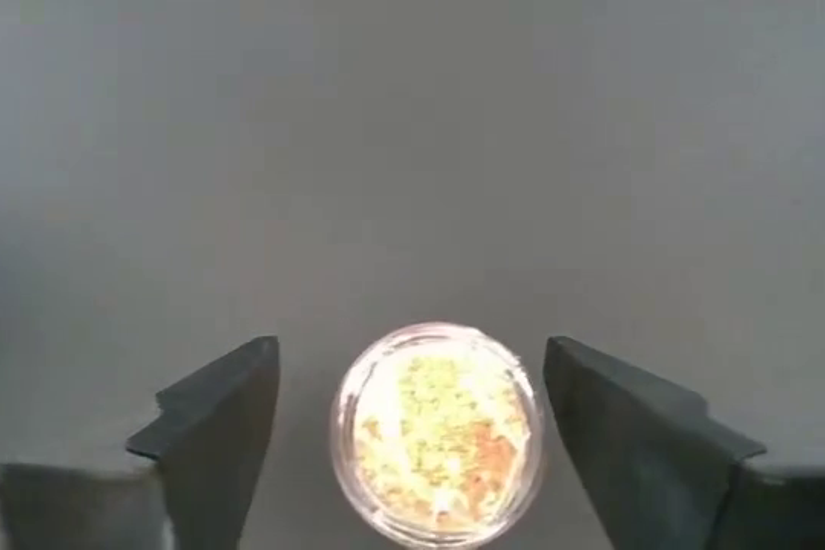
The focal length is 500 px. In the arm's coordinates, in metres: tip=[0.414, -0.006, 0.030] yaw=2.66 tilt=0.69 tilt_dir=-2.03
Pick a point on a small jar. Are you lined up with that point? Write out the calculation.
Small jar: at (439, 422)
Going straight down, the gripper lands at: (412, 366)
Offset right in the image: about 0.002 m
Offset up in the image: about -0.013 m
Image right, in the arm's axes = (cos(yaw), sin(yaw)) = (cos(2.66), sin(2.66)) = (-0.886, 0.463)
Image up, in the arm's axes = (-sin(yaw), cos(yaw)) = (-0.463, -0.886)
Move = offset right * image right + offset up * image up = 0.002 * (-0.886, 0.463) + (-0.013) * (-0.463, -0.886) = (0.004, 0.012) m
New position = tip + move = (0.414, -0.006) + (0.004, 0.012) = (0.418, 0.006) m
Length of the move = sqrt(0.004^2 + 0.012^2) = 0.013 m
Lined up (within 0.02 m)? 0.013 < 0.02, so yes
